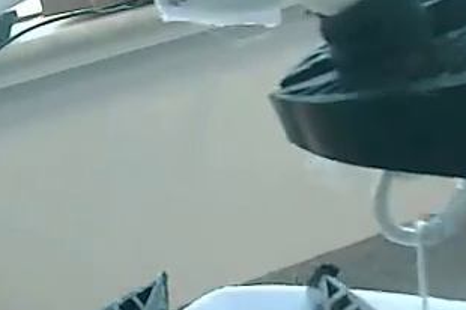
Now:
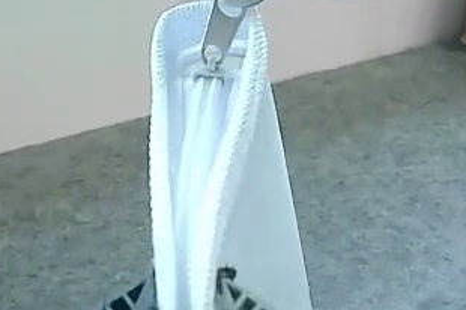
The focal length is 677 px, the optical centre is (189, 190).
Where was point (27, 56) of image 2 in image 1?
[193, 233]
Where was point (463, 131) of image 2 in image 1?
out of view
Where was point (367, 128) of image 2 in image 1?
out of view
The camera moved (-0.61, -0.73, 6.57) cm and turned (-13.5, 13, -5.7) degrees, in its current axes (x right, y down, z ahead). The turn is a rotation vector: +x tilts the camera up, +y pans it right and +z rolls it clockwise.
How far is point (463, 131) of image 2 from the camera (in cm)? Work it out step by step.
In image 1: out of view, so can't triangulate
Depth by eye ~ 53.0 cm
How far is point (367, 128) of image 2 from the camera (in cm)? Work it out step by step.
In image 1: out of view, so can't triangulate
Depth by eye ~ 53.8 cm
